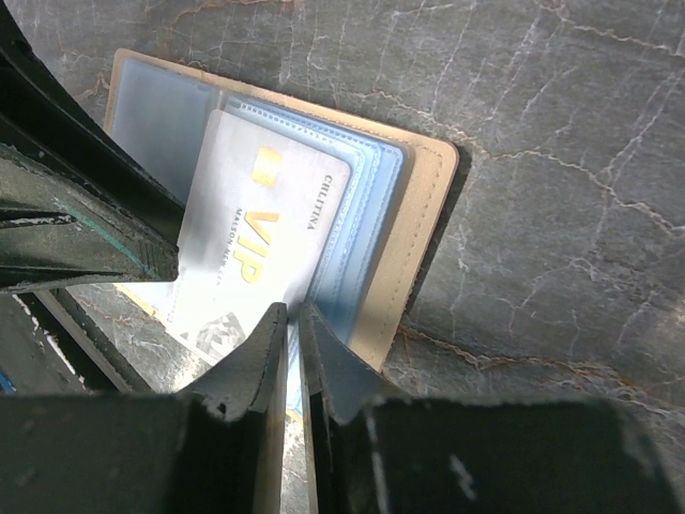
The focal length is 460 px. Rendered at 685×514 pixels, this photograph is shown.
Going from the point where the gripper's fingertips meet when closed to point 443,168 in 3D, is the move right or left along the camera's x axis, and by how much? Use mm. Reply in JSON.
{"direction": "right", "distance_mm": 43}

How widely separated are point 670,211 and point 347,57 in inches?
3.76

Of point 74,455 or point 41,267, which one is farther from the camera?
point 41,267

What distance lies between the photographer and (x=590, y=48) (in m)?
0.115

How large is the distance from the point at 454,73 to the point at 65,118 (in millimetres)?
119

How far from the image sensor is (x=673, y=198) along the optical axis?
11.0 centimetres

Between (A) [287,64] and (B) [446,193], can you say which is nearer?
(B) [446,193]

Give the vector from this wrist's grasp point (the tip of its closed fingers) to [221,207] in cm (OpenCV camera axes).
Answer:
(-2.8, -3.5, 1.4)

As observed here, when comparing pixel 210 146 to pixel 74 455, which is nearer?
pixel 74 455

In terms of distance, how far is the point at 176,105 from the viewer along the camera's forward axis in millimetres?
174

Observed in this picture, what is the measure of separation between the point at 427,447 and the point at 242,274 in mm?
135

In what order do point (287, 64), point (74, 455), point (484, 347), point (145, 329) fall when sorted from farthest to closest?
1. point (145, 329)
2. point (287, 64)
3. point (484, 347)
4. point (74, 455)

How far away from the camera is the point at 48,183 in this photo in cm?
12.5

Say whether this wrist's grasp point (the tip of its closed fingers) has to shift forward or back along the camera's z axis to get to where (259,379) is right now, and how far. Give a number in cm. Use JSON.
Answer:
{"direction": "back", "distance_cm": 6.5}

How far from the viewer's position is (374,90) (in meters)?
0.142

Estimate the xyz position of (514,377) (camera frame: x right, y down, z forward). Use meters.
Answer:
(0.046, 0.032, 0.129)

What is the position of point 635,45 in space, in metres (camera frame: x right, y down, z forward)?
(0.066, -0.048, 0.111)

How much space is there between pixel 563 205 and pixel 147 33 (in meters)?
0.176

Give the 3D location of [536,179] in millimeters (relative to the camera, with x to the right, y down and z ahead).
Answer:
(49, -20, 123)

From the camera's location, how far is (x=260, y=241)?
0.508 ft

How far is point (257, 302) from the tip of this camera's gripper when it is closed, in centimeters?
1.7

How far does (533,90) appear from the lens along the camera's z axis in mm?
121

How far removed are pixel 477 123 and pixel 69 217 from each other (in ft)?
0.398

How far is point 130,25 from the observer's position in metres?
0.195

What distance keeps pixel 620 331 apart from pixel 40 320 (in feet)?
0.925

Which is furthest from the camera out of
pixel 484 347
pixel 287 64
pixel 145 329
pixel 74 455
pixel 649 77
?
pixel 145 329

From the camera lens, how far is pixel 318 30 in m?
0.150
